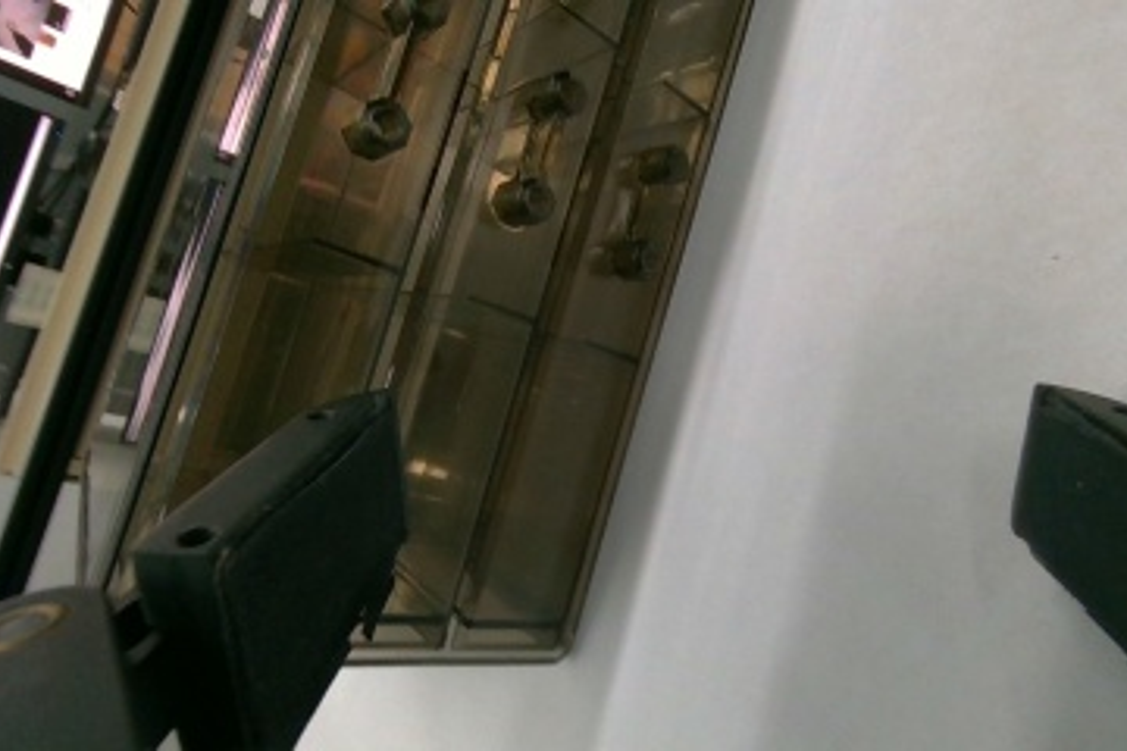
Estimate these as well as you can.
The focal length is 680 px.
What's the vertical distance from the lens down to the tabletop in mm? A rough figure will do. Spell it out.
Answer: one hundred twenty-four millimetres
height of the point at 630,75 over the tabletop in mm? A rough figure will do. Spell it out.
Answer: thirty-one millimetres
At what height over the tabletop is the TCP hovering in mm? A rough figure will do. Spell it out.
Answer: forty-one millimetres
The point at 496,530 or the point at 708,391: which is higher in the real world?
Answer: the point at 496,530
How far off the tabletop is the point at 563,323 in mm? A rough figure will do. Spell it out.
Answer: thirty-one millimetres
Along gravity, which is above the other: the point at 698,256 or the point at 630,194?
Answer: the point at 630,194
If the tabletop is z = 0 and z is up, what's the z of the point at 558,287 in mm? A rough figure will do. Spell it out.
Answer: thirty-five millimetres
